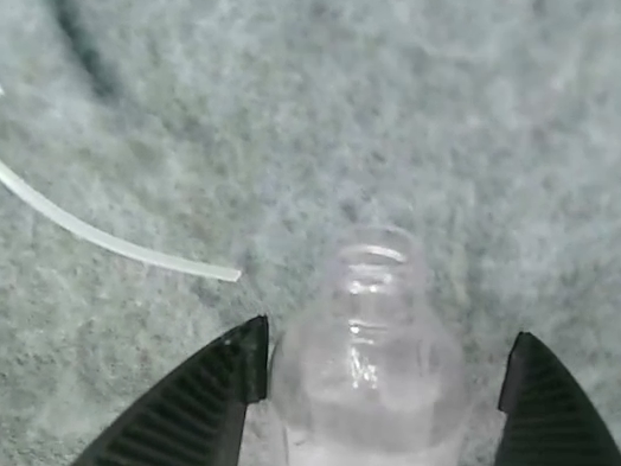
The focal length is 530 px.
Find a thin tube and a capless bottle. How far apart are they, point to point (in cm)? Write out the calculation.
Thin tube: pixel (109, 240), depth ≈ 13.5 cm
Capless bottle: pixel (367, 369), depth ≈ 12.0 cm
Offset in the image plane ≈ 7.0 cm
Depth offset = 13.5 − 12.0 = 1.5 cm
Total distance = √(offset in the image plane² + depth offset²) = √(7.0² + 1.5²) = 7.2 cm
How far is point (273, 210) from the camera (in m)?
0.12
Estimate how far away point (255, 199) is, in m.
0.12
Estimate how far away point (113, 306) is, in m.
0.14
